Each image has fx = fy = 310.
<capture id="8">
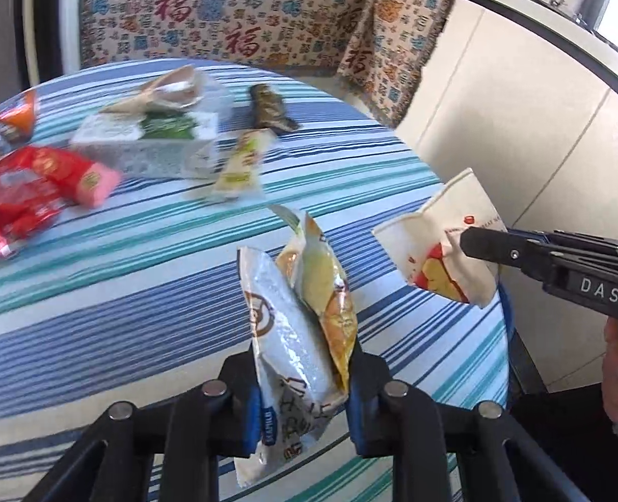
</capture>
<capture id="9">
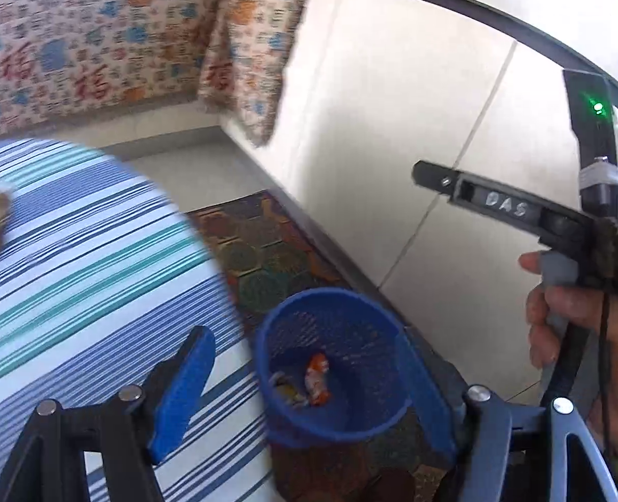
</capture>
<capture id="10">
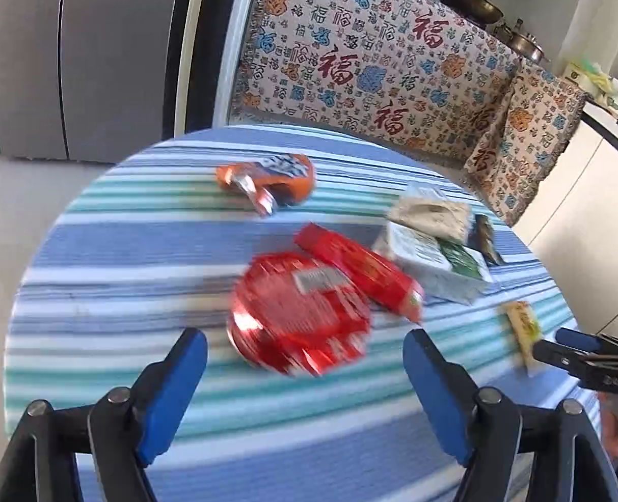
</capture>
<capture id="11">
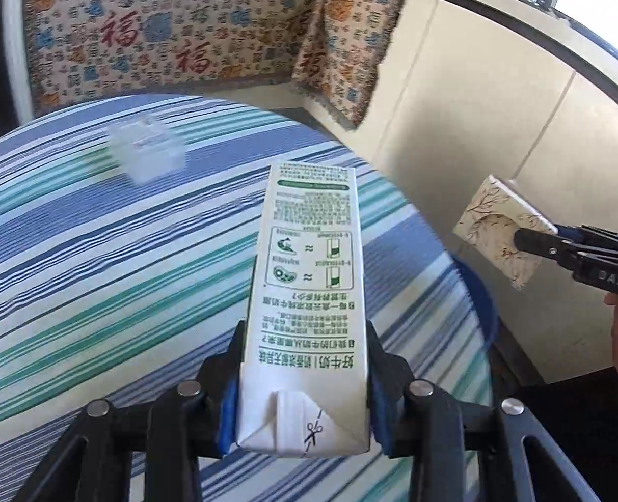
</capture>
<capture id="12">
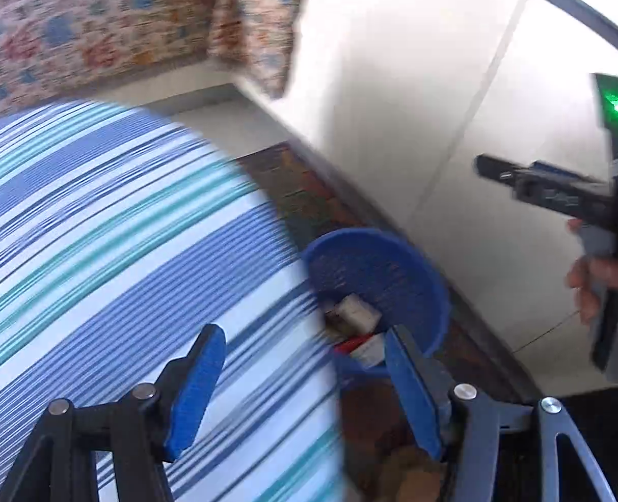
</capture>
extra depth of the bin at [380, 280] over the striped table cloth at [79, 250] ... 42.4 centimetres.
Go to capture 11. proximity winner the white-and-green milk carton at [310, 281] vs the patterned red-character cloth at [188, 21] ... The white-and-green milk carton.
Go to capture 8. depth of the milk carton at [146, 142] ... 20.2 centimetres.
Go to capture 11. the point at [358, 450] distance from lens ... 7.6 centimetres.
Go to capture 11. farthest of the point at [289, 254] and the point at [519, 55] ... The point at [519, 55].
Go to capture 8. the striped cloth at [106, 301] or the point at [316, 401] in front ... The point at [316, 401].
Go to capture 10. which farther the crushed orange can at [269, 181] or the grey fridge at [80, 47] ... The grey fridge.
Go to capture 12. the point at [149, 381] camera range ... 14.2 centimetres.
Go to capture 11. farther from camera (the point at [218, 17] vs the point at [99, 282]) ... The point at [218, 17].
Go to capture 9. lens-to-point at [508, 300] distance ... 49.0 centimetres.
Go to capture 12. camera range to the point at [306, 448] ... 13.8 centimetres.
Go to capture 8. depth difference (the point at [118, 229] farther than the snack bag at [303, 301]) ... 9.7 centimetres.
